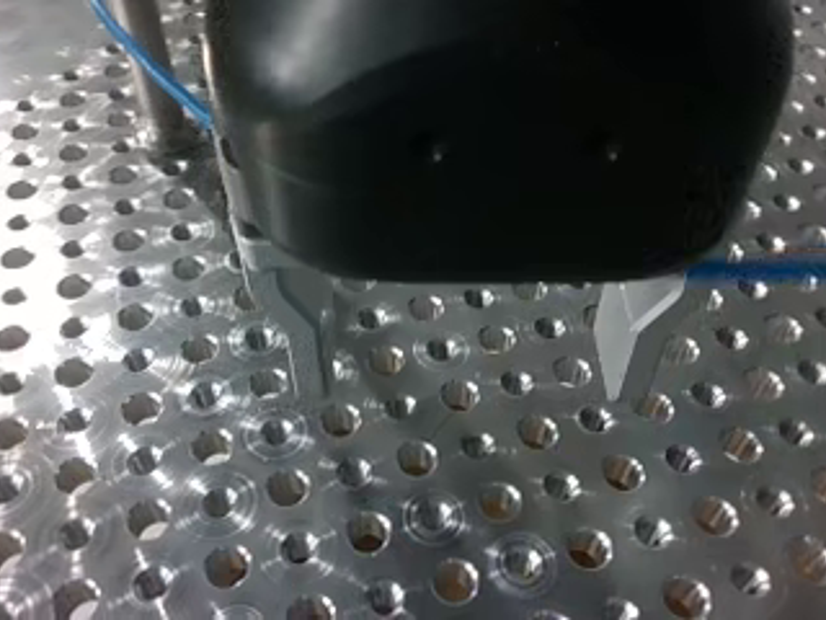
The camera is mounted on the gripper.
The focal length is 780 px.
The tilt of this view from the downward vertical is 41°.
